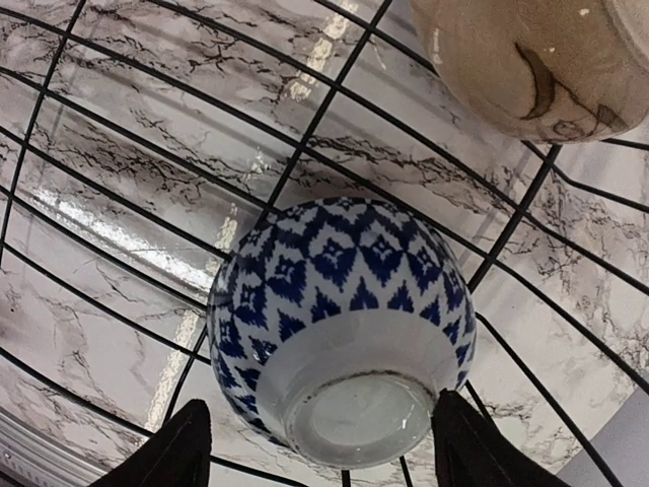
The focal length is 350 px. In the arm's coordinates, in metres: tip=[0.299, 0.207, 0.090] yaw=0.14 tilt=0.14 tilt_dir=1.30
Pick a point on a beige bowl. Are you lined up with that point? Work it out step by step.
Beige bowl: at (551, 70)
Going straight down, the gripper lands at: (319, 417)
Gap right in the picture ≈ 0.065 m
Gap up in the picture ≈ 0.100 m
Picture right, in the arm's axes = (cos(yaw), sin(yaw)) = (cos(0.14), sin(0.14)) = (0.990, 0.140)
Picture up, in the arm's axes = (-sin(yaw), cos(yaw)) = (-0.140, 0.990)
Move = gap right · picture right + gap up · picture up = 0.065 · (0.990, 0.140) + 0.100 · (-0.140, 0.990) = (0.050, 0.108) m
New position = tip + move = (0.299, 0.207) + (0.050, 0.108) = (0.349, 0.315) m
Distance to move = √(0.050² + 0.108²) = 0.119 m
Lined up (within 0.02 m)? 0.119 ≥ 0.02, so no
